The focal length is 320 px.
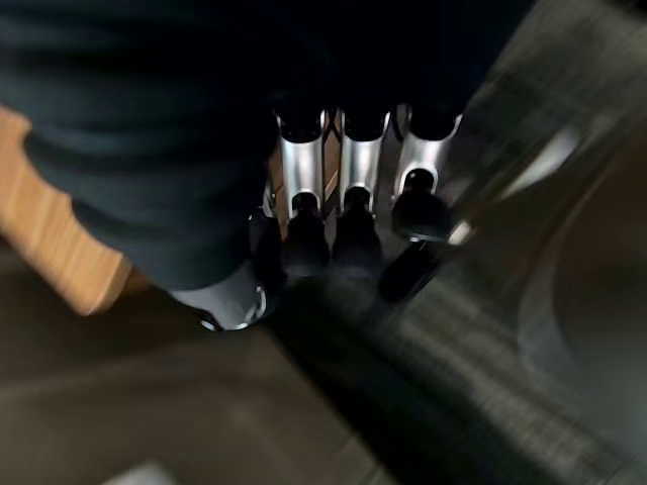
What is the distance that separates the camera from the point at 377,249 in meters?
0.130

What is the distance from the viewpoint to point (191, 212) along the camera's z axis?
8.5 cm

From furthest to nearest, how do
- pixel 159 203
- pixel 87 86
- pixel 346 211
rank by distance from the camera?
pixel 346 211
pixel 159 203
pixel 87 86

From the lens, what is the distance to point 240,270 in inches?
4.54

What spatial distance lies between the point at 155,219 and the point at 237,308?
5.2cm

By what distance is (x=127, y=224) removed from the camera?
0.275 feet

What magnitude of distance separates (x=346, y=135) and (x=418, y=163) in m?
0.030

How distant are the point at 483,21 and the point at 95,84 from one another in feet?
0.325

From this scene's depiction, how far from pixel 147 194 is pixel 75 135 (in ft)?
0.057

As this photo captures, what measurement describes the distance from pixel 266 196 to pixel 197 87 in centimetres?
5.5

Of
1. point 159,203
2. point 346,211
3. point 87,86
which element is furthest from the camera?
point 346,211

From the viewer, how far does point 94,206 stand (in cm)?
8.0

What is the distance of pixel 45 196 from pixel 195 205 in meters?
0.140

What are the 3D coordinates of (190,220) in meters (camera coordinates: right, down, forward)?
(-0.032, -0.010, 0.087)

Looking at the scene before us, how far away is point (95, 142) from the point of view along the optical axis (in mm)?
67

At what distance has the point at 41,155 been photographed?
0.071m

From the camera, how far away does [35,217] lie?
0.175 m

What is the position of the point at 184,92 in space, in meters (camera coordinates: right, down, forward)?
(-0.025, -0.034, 0.066)

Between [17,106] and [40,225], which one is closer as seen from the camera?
[17,106]

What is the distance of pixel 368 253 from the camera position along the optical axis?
0.419 feet

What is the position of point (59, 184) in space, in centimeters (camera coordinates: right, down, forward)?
(-5.9, -1.7, 7.6)

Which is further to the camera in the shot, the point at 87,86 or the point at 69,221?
the point at 69,221
